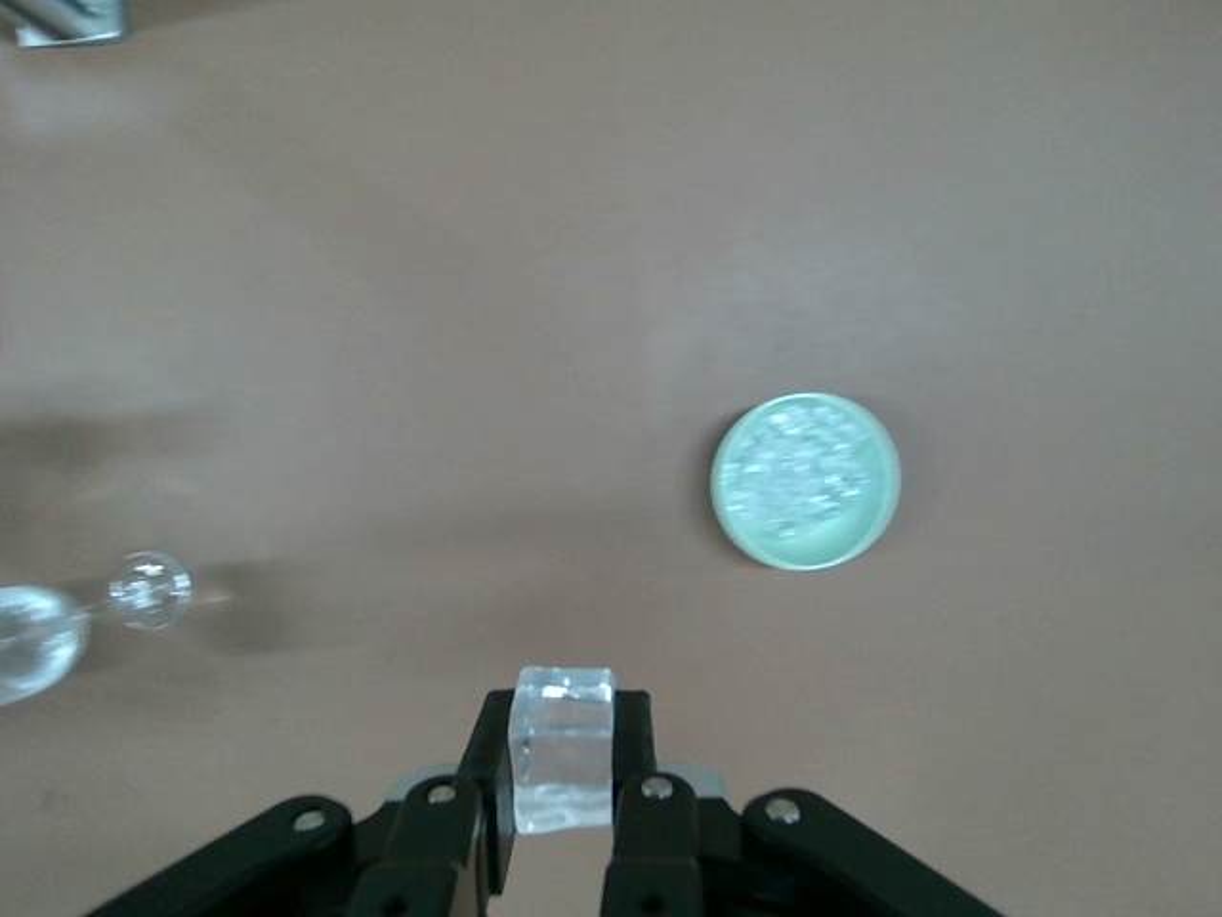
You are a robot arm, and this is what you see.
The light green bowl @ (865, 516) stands 4 cm high.
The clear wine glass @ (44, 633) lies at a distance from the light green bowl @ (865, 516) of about 61 cm.
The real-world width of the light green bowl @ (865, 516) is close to 14 cm.
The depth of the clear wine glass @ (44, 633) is 52 cm.
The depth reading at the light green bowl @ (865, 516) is 57 cm.
